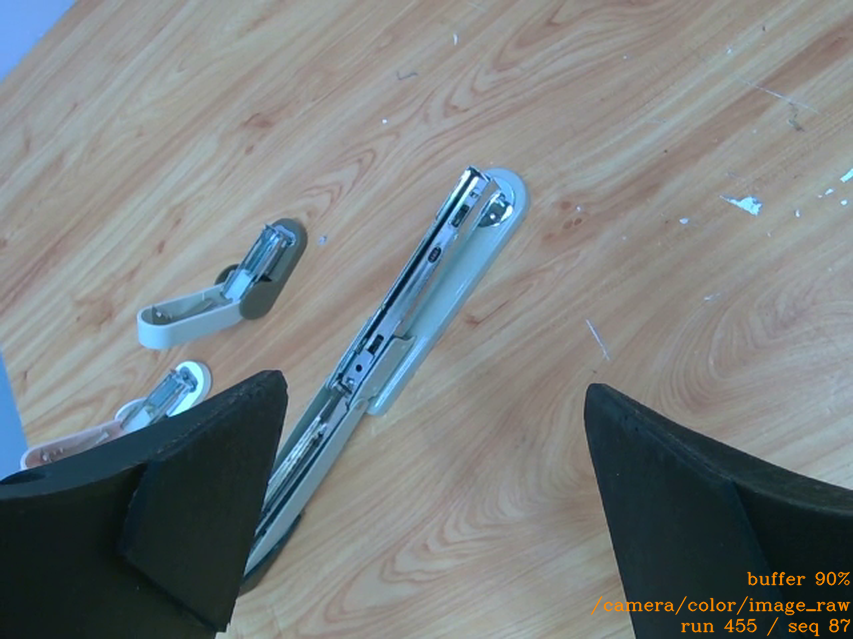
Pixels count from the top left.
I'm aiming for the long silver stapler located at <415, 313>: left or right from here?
left
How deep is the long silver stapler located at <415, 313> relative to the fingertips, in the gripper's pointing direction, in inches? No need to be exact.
4 inches
